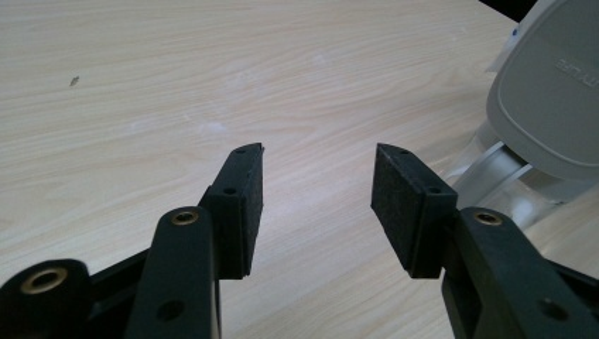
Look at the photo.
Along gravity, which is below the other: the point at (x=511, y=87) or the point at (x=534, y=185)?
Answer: point at (x=534, y=185)
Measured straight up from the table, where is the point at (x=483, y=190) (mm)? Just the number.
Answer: 67
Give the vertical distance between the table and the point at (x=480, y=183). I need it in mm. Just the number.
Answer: 70
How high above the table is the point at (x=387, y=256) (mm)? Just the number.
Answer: 0
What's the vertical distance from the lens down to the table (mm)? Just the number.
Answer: 206
